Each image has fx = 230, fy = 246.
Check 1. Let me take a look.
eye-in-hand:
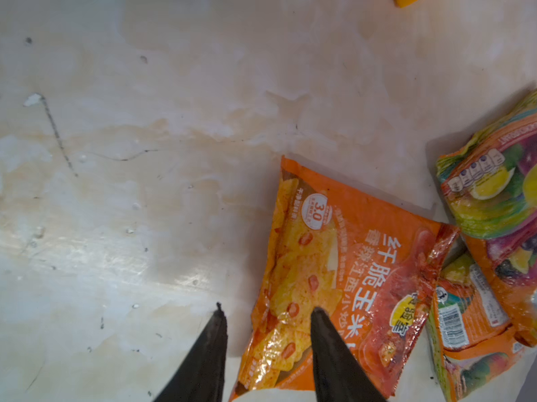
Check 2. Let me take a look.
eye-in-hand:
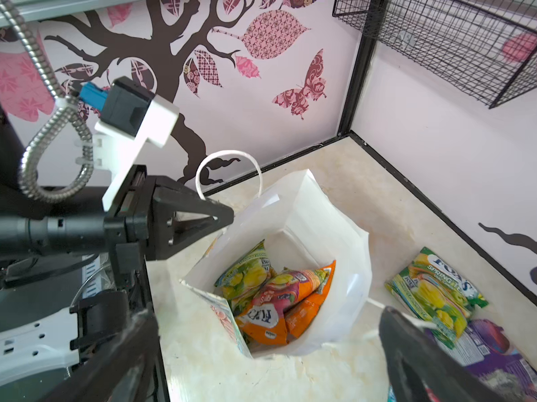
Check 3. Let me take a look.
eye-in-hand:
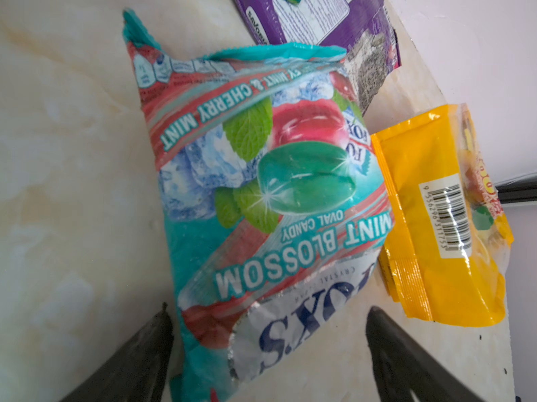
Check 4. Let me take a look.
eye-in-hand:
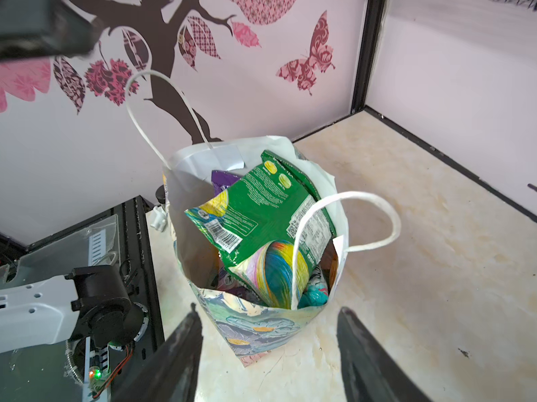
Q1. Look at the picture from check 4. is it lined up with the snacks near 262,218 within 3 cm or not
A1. no

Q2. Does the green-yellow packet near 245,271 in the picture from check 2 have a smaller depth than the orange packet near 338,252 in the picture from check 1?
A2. no

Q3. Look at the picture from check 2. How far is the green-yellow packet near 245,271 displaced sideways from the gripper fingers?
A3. 3.8 cm left

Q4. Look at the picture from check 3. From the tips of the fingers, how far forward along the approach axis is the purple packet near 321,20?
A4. 12.0 cm

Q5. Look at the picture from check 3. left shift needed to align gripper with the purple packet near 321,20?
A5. no

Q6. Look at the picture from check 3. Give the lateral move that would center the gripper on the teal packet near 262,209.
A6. 0.1 cm left

